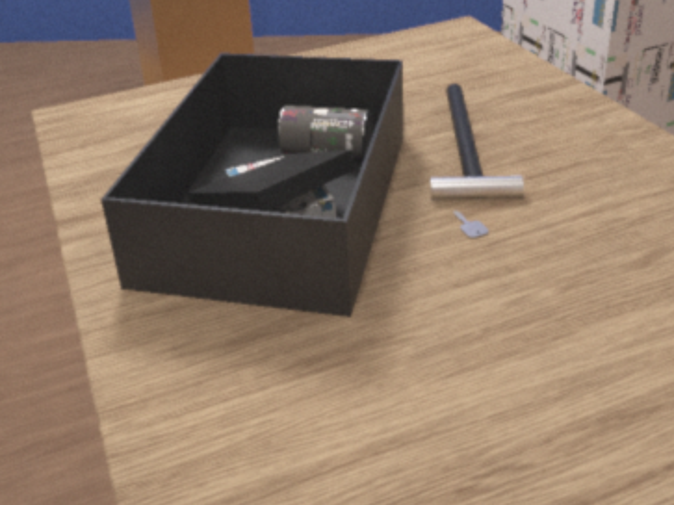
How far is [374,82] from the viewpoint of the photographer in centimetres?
110.2

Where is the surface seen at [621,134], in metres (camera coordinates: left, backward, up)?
(-0.387, -1.132, 0.164)

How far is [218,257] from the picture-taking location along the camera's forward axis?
84.7 centimetres

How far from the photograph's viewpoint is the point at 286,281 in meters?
0.846

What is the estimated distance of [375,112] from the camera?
1.130 metres

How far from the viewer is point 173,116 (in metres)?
0.982

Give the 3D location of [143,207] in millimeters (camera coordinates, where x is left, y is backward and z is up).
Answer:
(199, -828, 47)

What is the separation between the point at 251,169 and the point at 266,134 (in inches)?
6.54

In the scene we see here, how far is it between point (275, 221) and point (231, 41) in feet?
5.518

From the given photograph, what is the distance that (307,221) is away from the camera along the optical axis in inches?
31.28

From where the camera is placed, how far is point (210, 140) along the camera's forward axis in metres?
1.117

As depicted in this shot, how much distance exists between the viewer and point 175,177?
1010 millimetres

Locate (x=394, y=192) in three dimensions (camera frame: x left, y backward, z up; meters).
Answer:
(-0.072, -1.041, 0.078)

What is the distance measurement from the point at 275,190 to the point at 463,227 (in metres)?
0.229

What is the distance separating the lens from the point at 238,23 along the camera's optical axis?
2332mm
